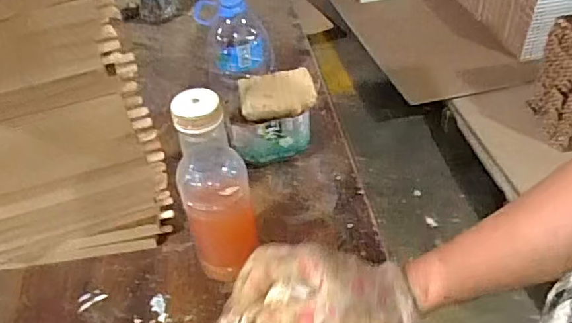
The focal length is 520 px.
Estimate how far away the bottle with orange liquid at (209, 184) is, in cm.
48.9
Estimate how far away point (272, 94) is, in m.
0.62
